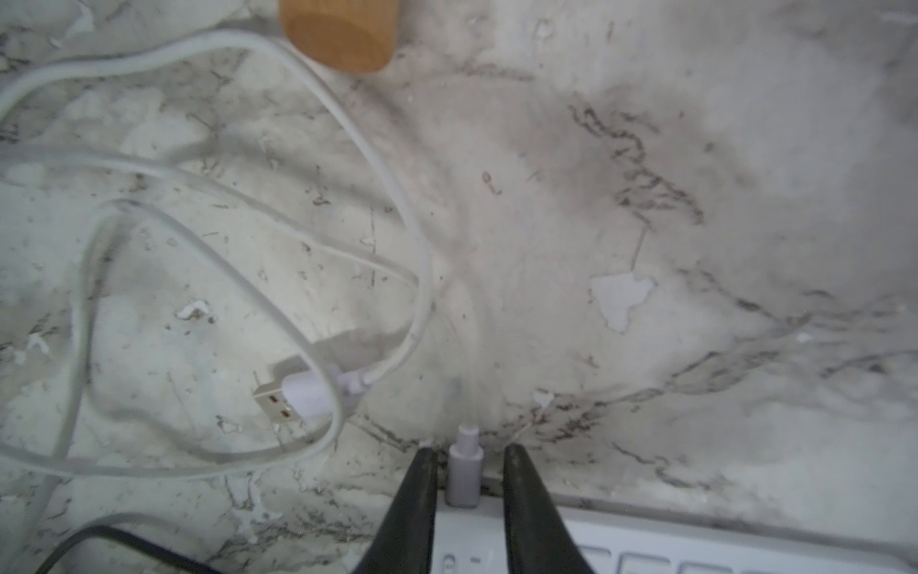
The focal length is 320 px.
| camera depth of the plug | 4 in |
